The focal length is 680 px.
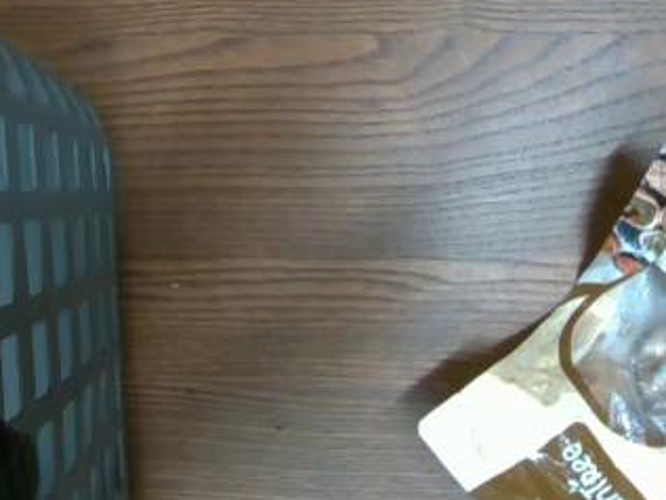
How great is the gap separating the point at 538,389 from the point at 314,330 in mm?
123

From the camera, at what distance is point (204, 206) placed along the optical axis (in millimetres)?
380

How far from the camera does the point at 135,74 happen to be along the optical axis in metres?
0.376

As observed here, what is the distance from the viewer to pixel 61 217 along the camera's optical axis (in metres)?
0.271

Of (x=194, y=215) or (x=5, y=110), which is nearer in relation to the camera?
(x=5, y=110)

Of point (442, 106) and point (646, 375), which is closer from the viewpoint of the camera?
point (646, 375)

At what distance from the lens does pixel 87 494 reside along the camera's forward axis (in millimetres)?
292

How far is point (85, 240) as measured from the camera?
11.94 inches

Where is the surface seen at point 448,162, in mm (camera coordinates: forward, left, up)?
(369, -63, 48)

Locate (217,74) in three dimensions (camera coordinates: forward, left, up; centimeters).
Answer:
(37.3, 6.3, 9.7)

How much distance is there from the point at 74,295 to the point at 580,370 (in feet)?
0.788

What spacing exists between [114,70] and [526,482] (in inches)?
12.02

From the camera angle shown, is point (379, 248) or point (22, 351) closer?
point (22, 351)

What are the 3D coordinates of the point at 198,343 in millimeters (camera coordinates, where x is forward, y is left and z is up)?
(387, 75, -52)

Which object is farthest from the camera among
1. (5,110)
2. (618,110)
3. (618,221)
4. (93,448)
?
(618,110)

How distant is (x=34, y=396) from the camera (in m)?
0.237

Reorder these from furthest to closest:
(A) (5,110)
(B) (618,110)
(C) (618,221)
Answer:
(B) (618,110), (C) (618,221), (A) (5,110)

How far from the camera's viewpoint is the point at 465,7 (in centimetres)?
36.1

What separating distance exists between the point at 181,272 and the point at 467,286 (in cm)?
15.8

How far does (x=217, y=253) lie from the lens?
382 mm

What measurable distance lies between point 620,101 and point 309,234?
7.19 inches

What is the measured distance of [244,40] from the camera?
1.215 ft

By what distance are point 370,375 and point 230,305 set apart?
0.286ft
